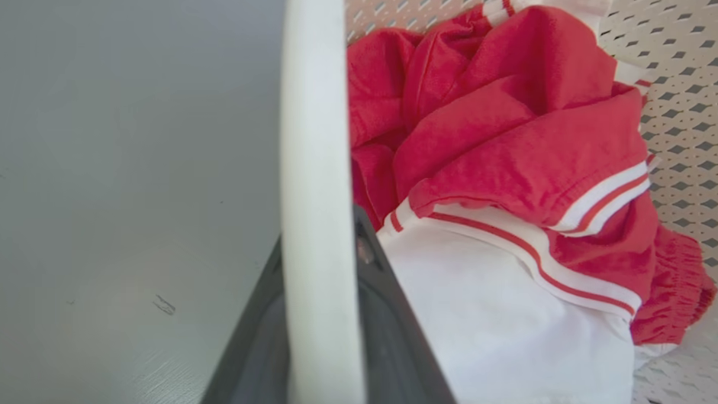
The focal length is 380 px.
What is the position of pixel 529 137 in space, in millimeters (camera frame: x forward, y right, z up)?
(153, 66, 26)

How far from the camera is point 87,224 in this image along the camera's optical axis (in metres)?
0.328

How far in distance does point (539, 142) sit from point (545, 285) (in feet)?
0.207

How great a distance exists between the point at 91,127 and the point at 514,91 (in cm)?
36.4

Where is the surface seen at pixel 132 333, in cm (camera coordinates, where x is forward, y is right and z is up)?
(33.8, -22.0, -12.8)

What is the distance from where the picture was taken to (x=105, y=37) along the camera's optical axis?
1.093ft

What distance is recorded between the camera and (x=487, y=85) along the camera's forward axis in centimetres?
16.7

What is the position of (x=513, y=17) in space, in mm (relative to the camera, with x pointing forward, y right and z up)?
(168, 67, 81)

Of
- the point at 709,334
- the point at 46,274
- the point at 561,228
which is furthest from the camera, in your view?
the point at 46,274

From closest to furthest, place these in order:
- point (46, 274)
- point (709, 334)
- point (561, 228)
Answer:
point (561, 228), point (709, 334), point (46, 274)

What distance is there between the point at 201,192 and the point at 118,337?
6.24 inches

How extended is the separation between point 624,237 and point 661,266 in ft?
0.183

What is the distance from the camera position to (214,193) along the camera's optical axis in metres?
0.372

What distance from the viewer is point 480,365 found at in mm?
170

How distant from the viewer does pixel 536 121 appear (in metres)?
0.156

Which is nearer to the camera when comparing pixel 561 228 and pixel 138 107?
pixel 561 228

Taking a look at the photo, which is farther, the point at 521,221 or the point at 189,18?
the point at 189,18

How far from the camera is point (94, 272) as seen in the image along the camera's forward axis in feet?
1.083

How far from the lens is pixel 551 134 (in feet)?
0.505

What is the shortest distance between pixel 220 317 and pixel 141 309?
7.8 cm

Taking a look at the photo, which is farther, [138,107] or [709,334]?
[138,107]

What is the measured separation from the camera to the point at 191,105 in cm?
36.4

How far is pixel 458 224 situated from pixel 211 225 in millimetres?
284
